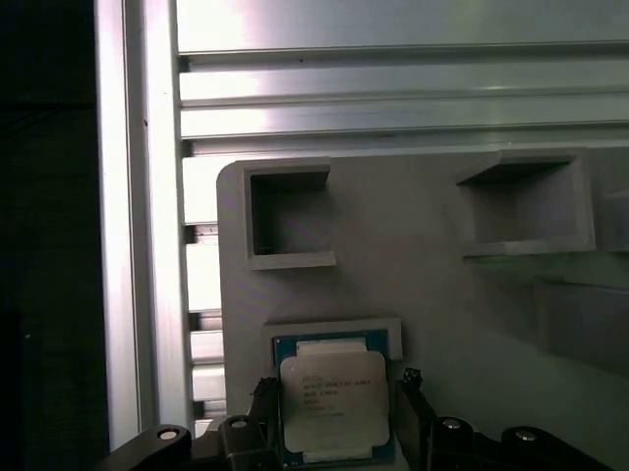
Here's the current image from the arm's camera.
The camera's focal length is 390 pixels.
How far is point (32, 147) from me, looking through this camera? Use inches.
Close to 39.4 in.
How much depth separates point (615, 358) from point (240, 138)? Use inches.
Just about 1.8 in.
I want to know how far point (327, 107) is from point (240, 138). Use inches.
I'd say 1.7 in.
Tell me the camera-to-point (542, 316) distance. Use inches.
It's about 6.9 in away.
